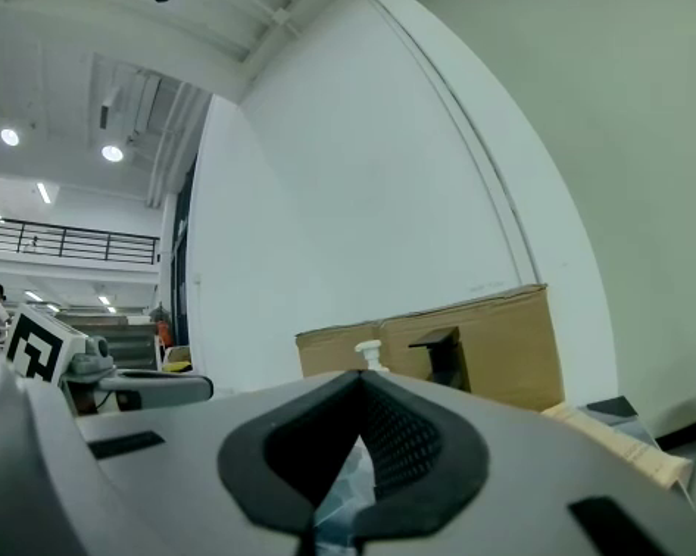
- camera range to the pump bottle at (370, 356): 34.8 cm.
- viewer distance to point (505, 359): 28.6 cm.
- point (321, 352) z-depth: 56.6 cm.
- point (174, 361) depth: 188.4 cm.
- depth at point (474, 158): 35.3 cm.
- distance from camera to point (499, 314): 29.7 cm.
